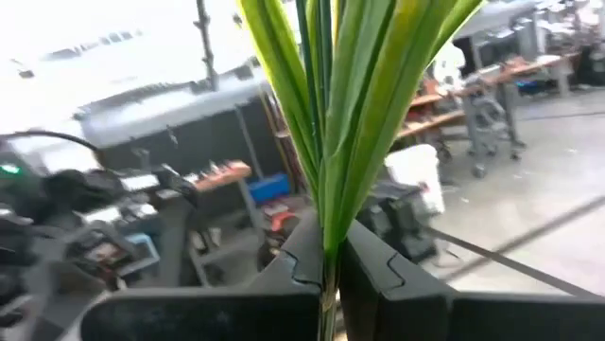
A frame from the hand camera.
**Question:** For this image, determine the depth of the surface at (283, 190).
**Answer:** The estimated depth of the surface at (283, 190) from the camera is 161.9 in.

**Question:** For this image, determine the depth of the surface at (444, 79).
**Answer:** The estimated depth of the surface at (444, 79) from the camera is 127.2 in.

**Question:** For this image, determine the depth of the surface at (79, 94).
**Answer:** The estimated depth of the surface at (79, 94) from the camera is 146.1 in.

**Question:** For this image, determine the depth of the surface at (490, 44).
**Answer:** The estimated depth of the surface at (490, 44) from the camera is 161.2 in.

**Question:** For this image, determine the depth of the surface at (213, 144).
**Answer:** The estimated depth of the surface at (213, 144) from the camera is 161.6 in.

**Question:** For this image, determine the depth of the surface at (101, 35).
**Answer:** The estimated depth of the surface at (101, 35) from the camera is 133.9 in.

